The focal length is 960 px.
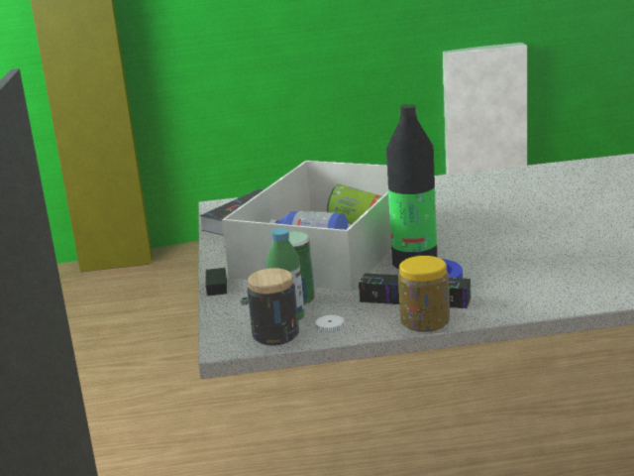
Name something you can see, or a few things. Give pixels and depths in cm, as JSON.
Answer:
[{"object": "bottle", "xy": [411, 189], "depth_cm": 177.2}]

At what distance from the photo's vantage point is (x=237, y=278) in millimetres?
1867

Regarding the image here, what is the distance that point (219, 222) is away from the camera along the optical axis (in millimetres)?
2086

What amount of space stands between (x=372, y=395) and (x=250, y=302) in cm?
158.9

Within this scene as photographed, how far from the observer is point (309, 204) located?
217.6 cm

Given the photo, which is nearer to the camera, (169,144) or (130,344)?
(130,344)

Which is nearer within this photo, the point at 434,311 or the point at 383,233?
the point at 434,311

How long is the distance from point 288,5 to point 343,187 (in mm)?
2449

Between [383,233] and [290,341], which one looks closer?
[290,341]

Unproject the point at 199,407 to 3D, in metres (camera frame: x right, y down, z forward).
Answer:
(-0.380, 0.546, 3.109)

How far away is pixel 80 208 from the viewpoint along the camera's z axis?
4.14 meters

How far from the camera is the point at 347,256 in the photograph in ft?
5.72

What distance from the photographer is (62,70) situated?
3.93 metres

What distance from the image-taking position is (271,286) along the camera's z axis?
155.4cm

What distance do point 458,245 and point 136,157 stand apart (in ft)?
8.06

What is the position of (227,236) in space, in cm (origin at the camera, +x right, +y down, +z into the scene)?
(-17.2, -0.3, 184.0)

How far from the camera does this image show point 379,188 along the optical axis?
2.09 metres

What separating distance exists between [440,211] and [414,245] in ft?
1.08
